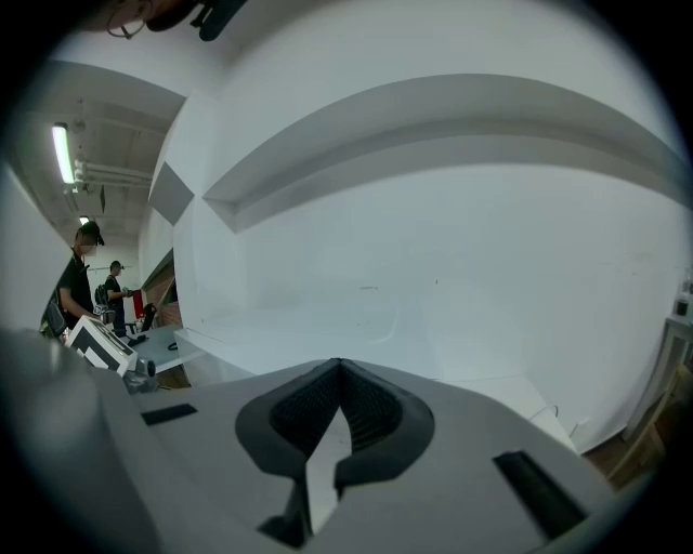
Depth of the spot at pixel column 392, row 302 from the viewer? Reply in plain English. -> From the viewpoint of this photo, the spot at pixel column 392, row 302 is 41.5 centimetres away.
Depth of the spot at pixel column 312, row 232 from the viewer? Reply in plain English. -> From the viewpoint of this photo, the spot at pixel column 312, row 232 is 49.6 centimetres away.
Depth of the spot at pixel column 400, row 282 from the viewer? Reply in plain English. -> From the viewpoint of this photo, the spot at pixel column 400, row 282 is 40.6 centimetres away.
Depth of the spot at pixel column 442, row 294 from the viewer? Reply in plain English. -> From the viewpoint of this photo, the spot at pixel column 442, row 294 is 36.7 centimetres away.
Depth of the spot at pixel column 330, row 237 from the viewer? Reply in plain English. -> From the viewpoint of this photo, the spot at pixel column 330, row 237 is 47.4 centimetres away.
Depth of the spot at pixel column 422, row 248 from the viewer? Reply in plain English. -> From the viewpoint of this photo, the spot at pixel column 422, row 248 is 37.9 centimetres away.
